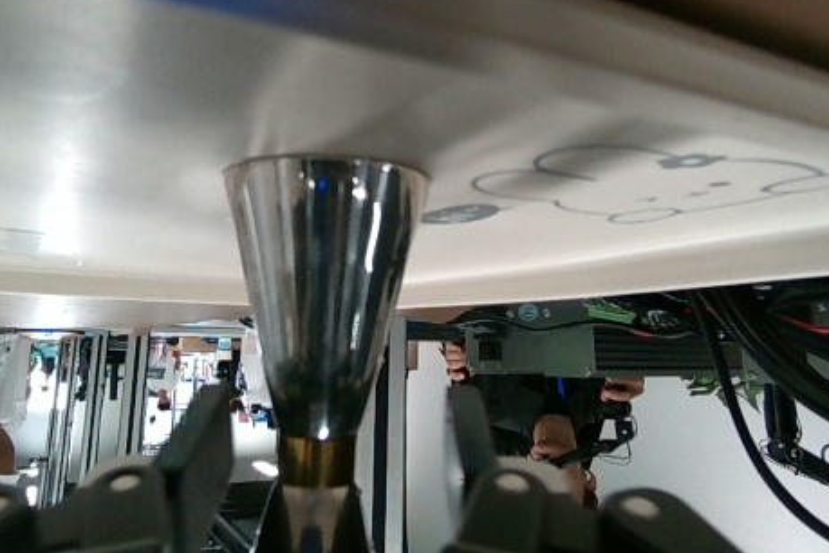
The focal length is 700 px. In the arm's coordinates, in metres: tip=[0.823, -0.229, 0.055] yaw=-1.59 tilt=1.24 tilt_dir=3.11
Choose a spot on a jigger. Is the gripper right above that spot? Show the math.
Jigger: pixel (324, 223)
Spot straight below the gripper: (338, 217)
Error right in the picture ≈ 0.001 m
Error up in the picture ≈ 0.052 m
Picture right, in the arm's axes = (cos(yaw), sin(yaw)) = (cos(-1.59), sin(-1.59)) = (-0.019, -1.000)
Picture up, in the arm's axes = (-sin(yaw), cos(yaw)) = (1.000, -0.019)
Move = error right × picture right + error up × picture up = 0.001 × (-0.019, -1.000) + 0.052 × (1.000, -0.019) = (0.052, -0.002) m
Goal = tip + move = (0.823, -0.229) + (0.052, -0.002) = (0.875, -0.231) m
Length of the move = √(0.052² + (-0.002)²) = 0.052 m
Lined up (within 0.02 m)? 0.052 ≥ 0.02, so no
